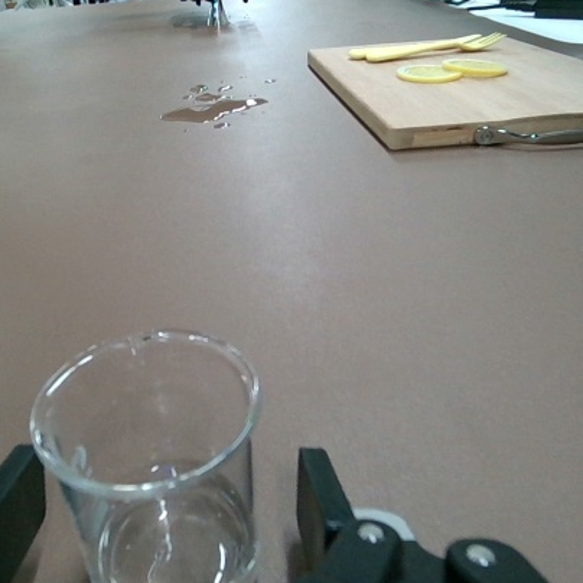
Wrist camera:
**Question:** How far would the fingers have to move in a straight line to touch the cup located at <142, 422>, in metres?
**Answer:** 0.017

